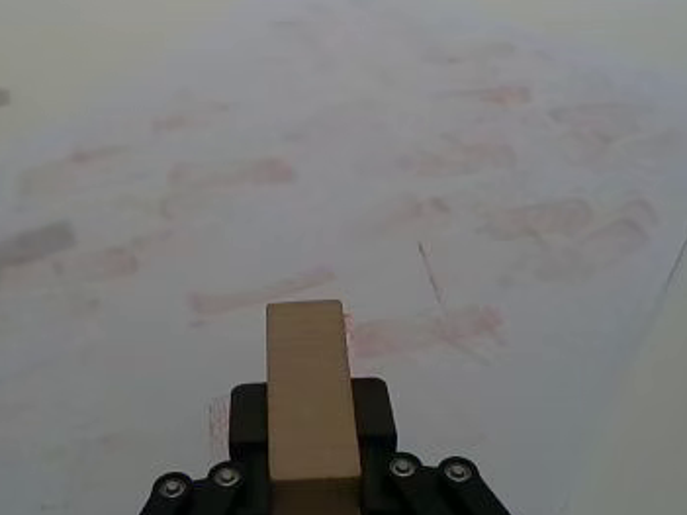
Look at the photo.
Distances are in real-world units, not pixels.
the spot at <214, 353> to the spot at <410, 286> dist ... 2.4 inches
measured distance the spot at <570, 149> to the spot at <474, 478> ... 6.6 inches
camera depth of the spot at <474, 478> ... 5.8 inches
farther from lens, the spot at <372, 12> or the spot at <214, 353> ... the spot at <372, 12>
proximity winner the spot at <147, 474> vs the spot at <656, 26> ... the spot at <147, 474>
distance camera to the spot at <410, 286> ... 9.2 inches
